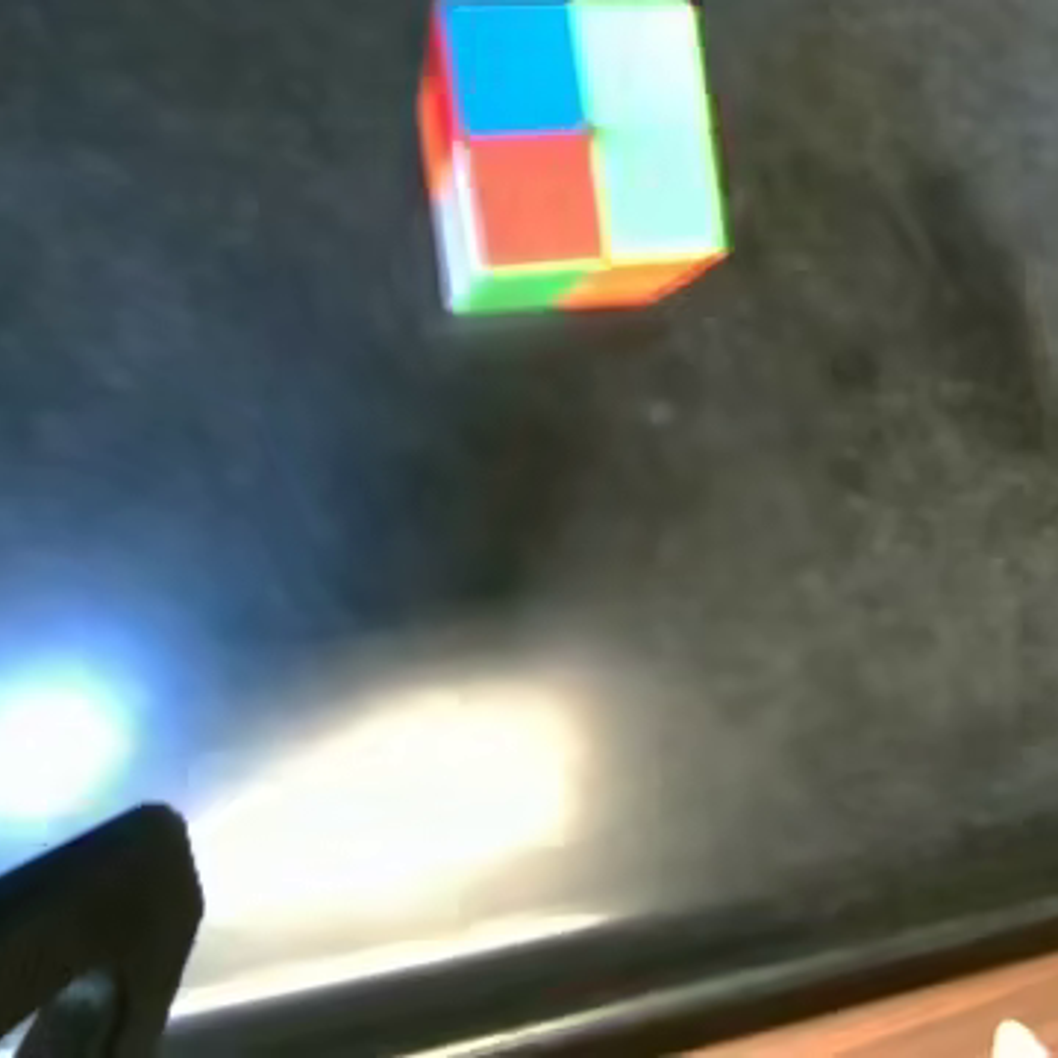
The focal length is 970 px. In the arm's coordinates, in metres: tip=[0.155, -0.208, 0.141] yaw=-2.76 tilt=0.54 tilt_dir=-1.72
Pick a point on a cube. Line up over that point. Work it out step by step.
Cube: pixel (571, 154)
Going straight down, the gripper lands at: (488, 659)
Offset right in the image: about 0.007 m
Offset up in the image: about 0.103 m
Image right, in the arm's axes = (cos(yaw), sin(yaw)) = (cos(-2.76), sin(-2.76)) = (-0.928, -0.372)
Image up, in the arm's axes = (-sin(yaw), cos(yaw)) = (0.372, -0.928)
Move = offset right * image right + offset up * image up = 0.007 * (-0.928, -0.372) + 0.103 * (0.372, -0.928) = (0.032, -0.098) m
New position = tip + move = (0.155, -0.208) + (0.032, -0.098) = (0.187, -0.306) m
Distance to move = sqrt(0.032^2 + (-0.098)^2) = 0.103 m
Lined up before moving (within 0.02 m)? 0.103 >= 0.02, so no
